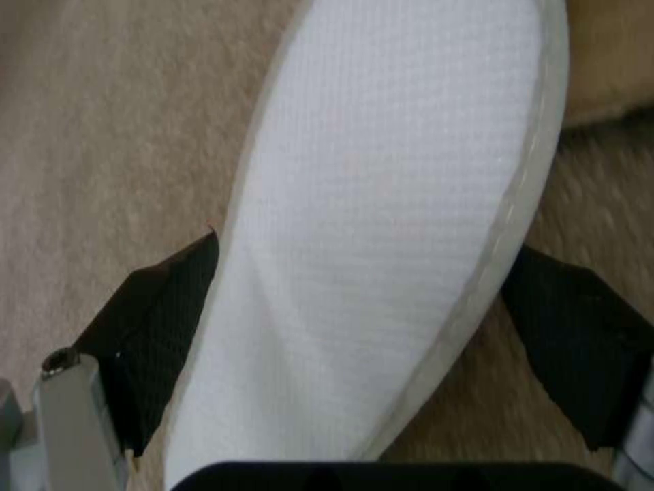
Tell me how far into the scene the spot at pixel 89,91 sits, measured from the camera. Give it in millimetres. 408
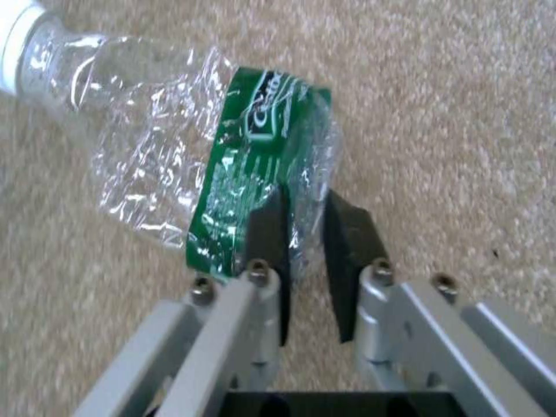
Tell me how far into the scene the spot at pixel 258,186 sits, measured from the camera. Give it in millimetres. 129
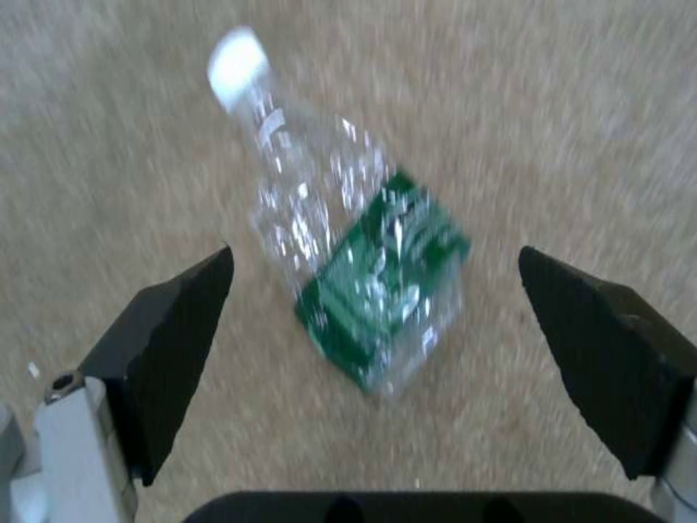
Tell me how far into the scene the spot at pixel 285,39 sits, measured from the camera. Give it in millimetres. 251
